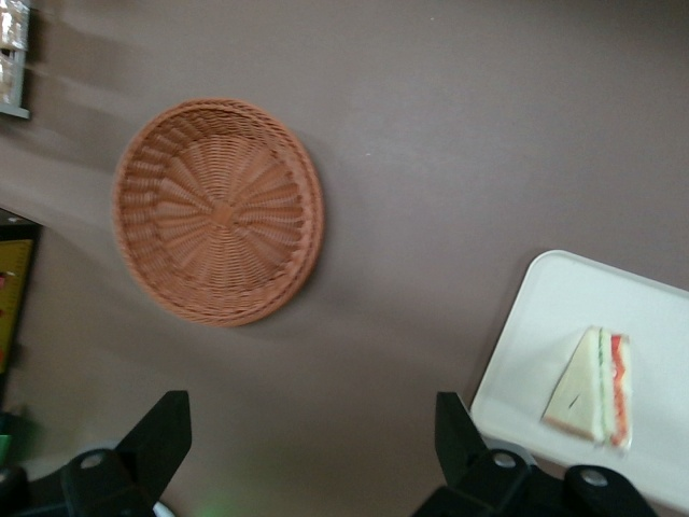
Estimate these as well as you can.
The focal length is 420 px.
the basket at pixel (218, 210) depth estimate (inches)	22.9
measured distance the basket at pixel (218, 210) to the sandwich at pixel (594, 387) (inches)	20.6
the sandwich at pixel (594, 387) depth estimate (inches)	18.9
